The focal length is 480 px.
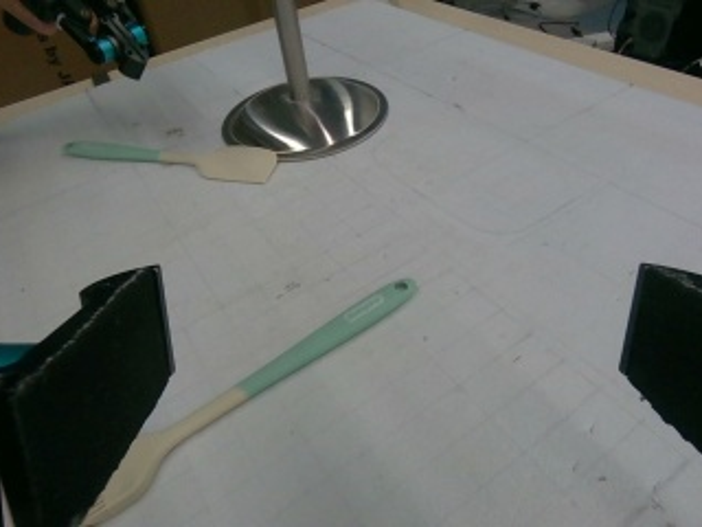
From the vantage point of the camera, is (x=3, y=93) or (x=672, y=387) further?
(x=3, y=93)

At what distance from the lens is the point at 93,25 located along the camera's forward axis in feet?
1.11

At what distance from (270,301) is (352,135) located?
6.93 inches

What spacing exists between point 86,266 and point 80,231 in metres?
0.04

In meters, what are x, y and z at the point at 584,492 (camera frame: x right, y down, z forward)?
(0.089, 0.087, 0.182)

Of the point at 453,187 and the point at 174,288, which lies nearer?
the point at 174,288

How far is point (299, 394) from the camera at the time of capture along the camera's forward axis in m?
0.23

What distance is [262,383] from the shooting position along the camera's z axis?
229 mm

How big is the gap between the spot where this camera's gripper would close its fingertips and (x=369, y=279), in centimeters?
16.1

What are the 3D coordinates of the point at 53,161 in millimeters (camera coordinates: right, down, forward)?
(-265, -91, 418)

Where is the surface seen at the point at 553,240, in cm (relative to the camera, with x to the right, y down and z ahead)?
(11.9, -1.4, 28.0)

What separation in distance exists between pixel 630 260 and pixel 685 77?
0.833ft

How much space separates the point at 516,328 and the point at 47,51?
5.972ft

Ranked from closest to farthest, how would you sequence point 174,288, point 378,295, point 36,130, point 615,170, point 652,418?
point 652,418, point 378,295, point 174,288, point 615,170, point 36,130

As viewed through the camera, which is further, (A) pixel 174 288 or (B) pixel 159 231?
(B) pixel 159 231

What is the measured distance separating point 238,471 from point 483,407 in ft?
0.36

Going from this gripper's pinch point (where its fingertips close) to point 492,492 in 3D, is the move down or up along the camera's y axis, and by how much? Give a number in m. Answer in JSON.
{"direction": "down", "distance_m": 0.083}

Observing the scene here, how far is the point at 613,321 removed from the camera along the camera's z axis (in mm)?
236

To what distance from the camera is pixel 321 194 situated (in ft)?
1.11

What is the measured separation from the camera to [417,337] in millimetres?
242

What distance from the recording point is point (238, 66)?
52.6 cm

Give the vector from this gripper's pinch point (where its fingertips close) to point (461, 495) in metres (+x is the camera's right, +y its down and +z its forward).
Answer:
(0.036, 0.084, 0.074)

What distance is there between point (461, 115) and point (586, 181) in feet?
0.40

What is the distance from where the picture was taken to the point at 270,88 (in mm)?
449

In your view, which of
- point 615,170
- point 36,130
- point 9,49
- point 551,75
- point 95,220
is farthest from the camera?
point 9,49

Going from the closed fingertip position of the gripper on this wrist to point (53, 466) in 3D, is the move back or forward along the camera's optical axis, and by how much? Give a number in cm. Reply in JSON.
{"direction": "back", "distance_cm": 5.3}

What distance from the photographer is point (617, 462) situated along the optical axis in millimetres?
189
